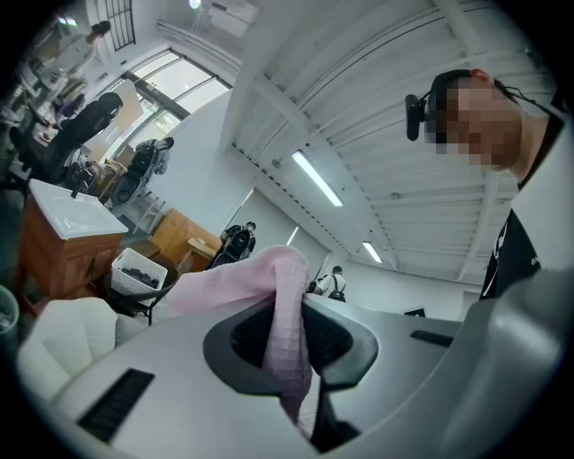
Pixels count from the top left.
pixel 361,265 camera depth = 15.4 ft
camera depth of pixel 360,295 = 13.3 ft
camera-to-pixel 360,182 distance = 6.8 ft
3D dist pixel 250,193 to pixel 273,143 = 4.5 ft
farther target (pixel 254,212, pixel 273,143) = Pixel 254,212
